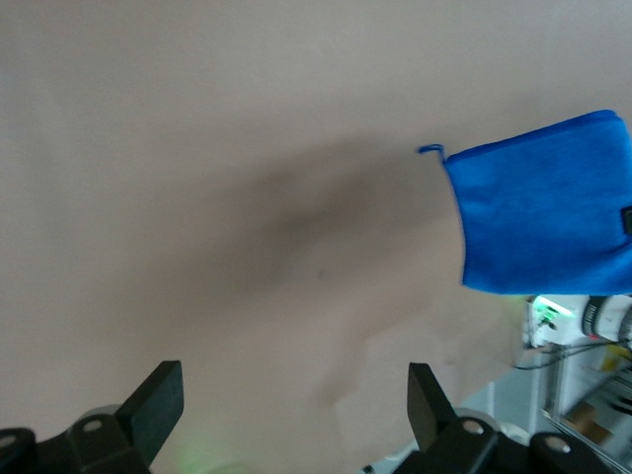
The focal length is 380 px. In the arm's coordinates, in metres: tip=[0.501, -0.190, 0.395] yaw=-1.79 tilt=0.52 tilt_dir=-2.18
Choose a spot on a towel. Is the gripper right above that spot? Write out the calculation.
Towel: pixel (543, 207)
Where the gripper would land: (167, 217)
Gap right in the picture ≈ 0.344 m
Gap up in the picture ≈ 0.022 m
Picture right, in the arm's axes = (cos(yaw), sin(yaw)) = (cos(-1.79), sin(-1.79)) = (-0.217, -0.976)
Picture up, in the arm's axes = (-sin(yaw), cos(yaw)) = (0.976, -0.217)
Move = gap right × picture right + gap up × picture up = 0.344 × (-0.217, -0.976) + 0.022 × (0.976, -0.217) = (-0.053, -0.341) m
New position = tip + move = (0.501, -0.190) + (-0.053, -0.341) = (0.448, -0.531) m
Distance to move = √((-0.053)² + (-0.341)²) = 0.345 m
Lined up (within 0.02 m)? 0.345 ≥ 0.02, so no
